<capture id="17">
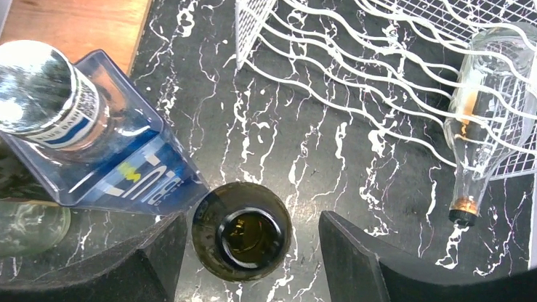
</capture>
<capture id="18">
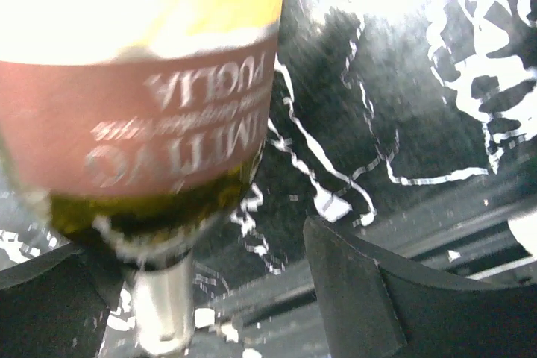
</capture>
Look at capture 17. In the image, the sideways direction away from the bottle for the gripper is right.
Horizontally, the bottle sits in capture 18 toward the left.
